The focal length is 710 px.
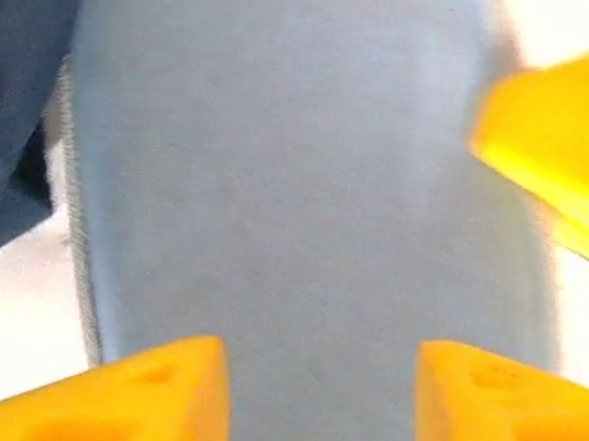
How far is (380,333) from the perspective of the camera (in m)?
0.13

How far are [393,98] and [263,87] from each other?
0.083 feet

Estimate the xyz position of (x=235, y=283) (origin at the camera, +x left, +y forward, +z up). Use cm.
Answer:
(1.1, 13.0, -1.1)

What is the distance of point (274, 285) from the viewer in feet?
0.43

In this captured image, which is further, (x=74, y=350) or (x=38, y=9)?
(x=74, y=350)

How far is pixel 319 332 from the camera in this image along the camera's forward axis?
0.13m

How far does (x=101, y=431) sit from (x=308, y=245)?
6.4cm

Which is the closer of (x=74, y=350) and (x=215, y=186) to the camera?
(x=215, y=186)

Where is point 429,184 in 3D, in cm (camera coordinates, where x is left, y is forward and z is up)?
(-2.6, 13.4, 0.7)

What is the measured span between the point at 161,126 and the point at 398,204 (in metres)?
0.05

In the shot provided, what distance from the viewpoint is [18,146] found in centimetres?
13.0

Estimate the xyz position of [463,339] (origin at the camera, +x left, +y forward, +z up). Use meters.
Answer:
(-0.031, 0.131, -0.022)

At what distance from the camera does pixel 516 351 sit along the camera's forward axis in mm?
134

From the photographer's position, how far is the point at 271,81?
134mm

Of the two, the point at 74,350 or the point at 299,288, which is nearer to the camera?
the point at 299,288

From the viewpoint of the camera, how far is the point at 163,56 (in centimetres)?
13.5

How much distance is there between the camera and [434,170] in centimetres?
13.5

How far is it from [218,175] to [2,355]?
0.213 feet

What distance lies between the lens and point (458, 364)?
0.272 ft

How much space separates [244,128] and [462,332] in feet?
0.18

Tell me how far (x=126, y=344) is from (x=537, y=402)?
7.9 centimetres
